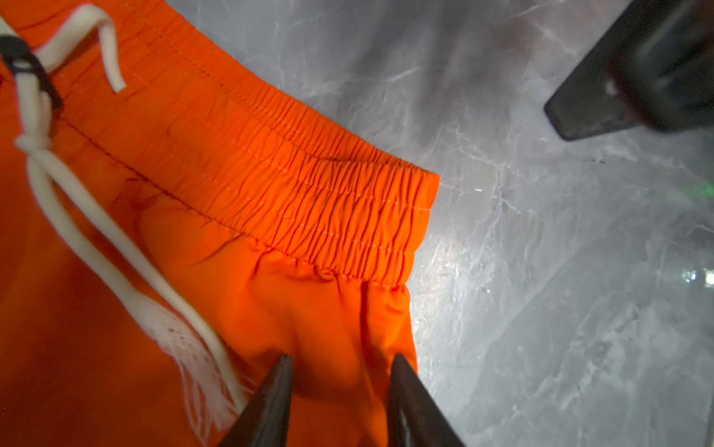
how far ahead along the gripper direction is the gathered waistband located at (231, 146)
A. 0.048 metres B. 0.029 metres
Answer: A
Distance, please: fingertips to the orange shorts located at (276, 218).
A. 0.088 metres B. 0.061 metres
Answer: B
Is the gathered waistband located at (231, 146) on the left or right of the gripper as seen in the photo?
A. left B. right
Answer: A
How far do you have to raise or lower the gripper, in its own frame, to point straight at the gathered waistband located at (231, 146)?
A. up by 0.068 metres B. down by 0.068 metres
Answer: A
